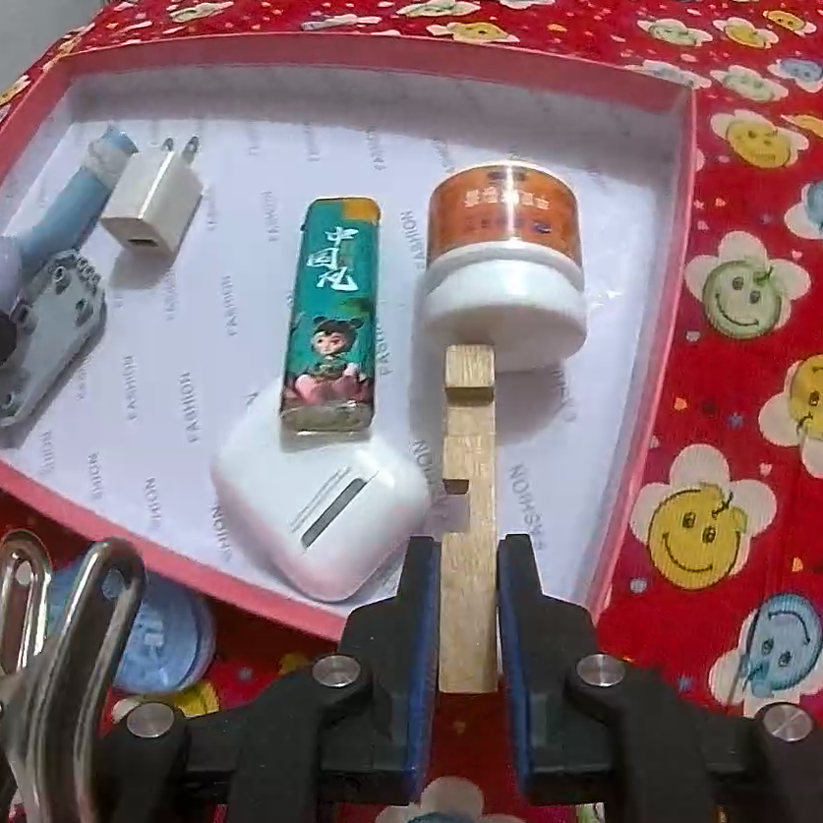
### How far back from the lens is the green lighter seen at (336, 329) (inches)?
Approx. 5.9 inches.

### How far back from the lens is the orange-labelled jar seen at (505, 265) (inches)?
Approx. 5.4 inches.

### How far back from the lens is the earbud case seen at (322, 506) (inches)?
Approx. 5.6 inches.

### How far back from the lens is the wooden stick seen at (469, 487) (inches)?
Approx. 5.2 inches.

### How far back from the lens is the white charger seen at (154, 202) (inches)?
Approx. 6.9 inches.

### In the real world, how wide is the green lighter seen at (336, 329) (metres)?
Approx. 0.023 metres.

